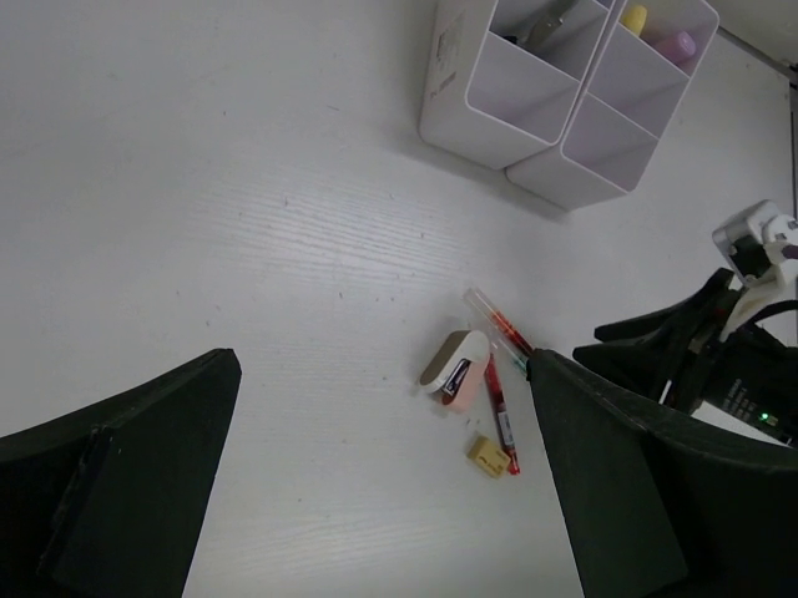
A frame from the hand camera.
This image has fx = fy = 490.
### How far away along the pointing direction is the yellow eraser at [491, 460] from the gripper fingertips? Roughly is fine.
Approximately 8 cm.

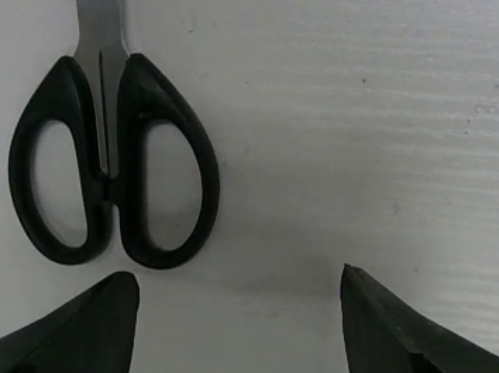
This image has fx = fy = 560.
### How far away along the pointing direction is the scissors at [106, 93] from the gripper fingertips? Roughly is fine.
Approximately 5 cm.

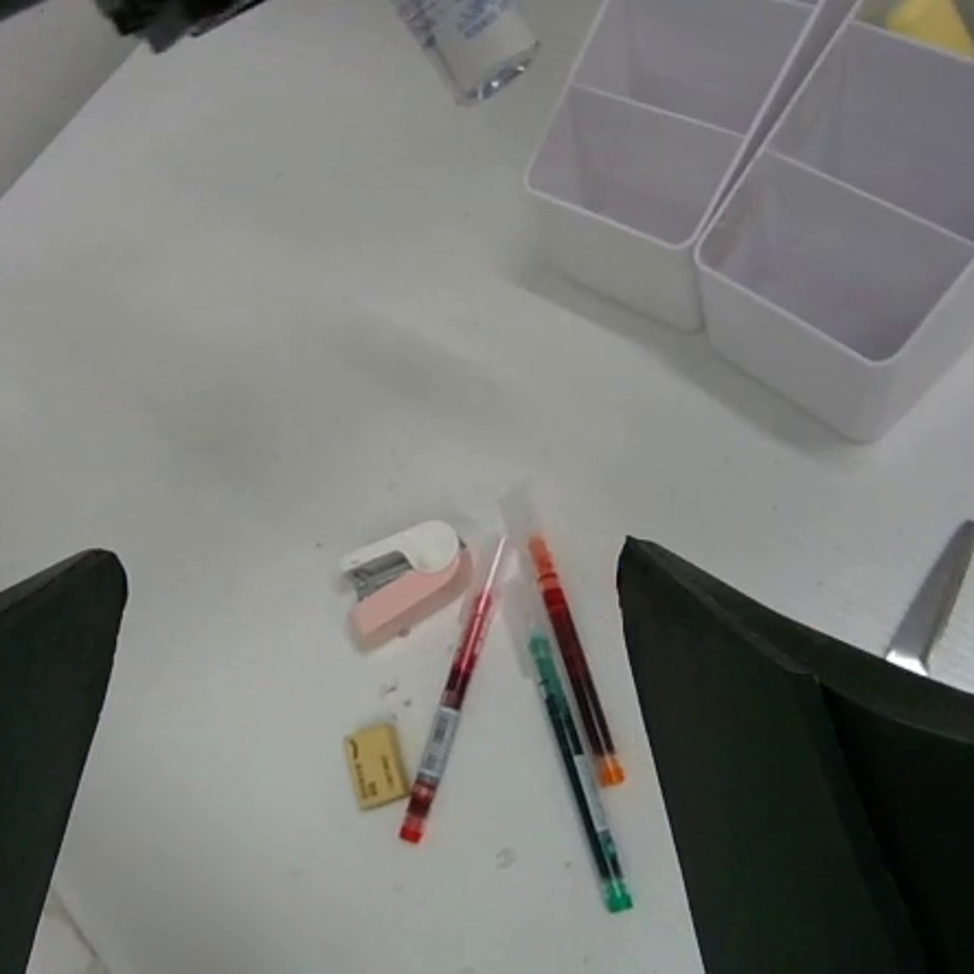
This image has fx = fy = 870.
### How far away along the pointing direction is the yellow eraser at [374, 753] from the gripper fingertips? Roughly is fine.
Approximately 6 cm.

